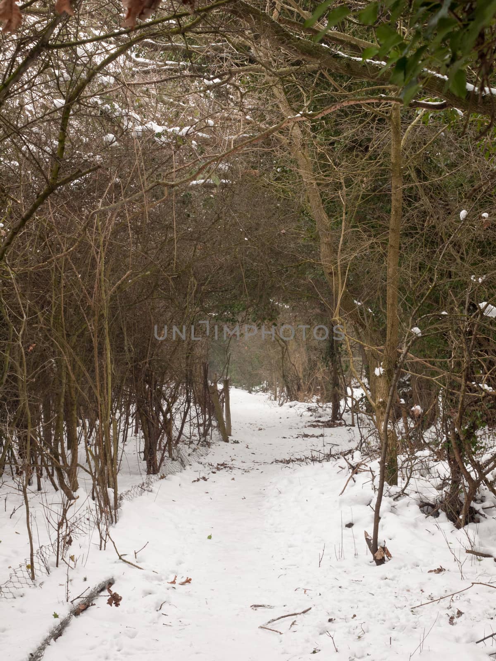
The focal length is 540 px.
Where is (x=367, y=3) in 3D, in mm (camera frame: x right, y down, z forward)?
(811, -2221, 3658)

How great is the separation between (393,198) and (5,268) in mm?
4112

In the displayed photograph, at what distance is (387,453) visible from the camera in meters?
5.68

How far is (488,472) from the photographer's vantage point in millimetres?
4168

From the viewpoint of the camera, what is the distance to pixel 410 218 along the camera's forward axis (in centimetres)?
750

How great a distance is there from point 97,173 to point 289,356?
39.1ft

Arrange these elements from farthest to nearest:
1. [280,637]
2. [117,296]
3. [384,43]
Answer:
1. [117,296]
2. [280,637]
3. [384,43]

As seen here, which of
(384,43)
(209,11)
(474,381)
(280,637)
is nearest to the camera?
(384,43)

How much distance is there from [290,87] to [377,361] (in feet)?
12.9

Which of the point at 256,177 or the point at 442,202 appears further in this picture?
the point at 256,177

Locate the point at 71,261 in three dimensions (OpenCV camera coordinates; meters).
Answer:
(-1.53, -0.60, 4.69)

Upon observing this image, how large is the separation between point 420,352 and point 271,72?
5644 mm

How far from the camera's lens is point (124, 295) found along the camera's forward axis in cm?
634

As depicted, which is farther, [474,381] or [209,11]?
[474,381]

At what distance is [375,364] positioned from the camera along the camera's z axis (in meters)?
8.19

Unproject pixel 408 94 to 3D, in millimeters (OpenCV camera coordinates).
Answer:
(307, -450, 1030)

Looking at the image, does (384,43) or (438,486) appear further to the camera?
(438,486)

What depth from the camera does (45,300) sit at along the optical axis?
5.39 m

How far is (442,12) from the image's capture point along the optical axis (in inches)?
35.2

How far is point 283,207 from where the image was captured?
995 cm

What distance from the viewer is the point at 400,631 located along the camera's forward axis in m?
3.14

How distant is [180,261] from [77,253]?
2.36 m

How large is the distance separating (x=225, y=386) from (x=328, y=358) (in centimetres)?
305
